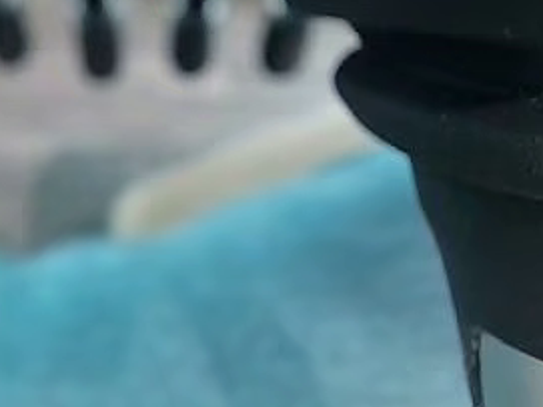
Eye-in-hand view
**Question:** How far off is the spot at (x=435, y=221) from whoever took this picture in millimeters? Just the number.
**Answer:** 90

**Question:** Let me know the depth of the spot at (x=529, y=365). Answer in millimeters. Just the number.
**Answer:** 89

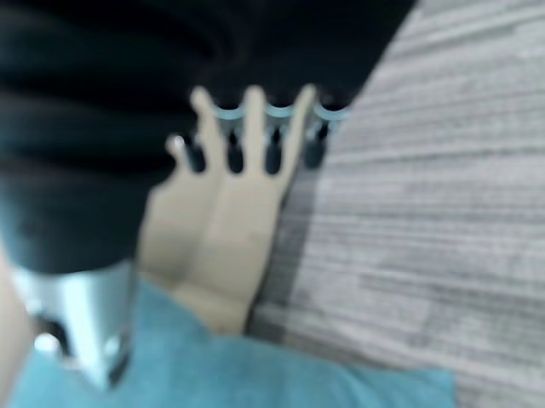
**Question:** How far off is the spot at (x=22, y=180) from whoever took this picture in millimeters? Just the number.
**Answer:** 63

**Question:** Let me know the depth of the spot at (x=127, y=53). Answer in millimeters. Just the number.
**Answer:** 51

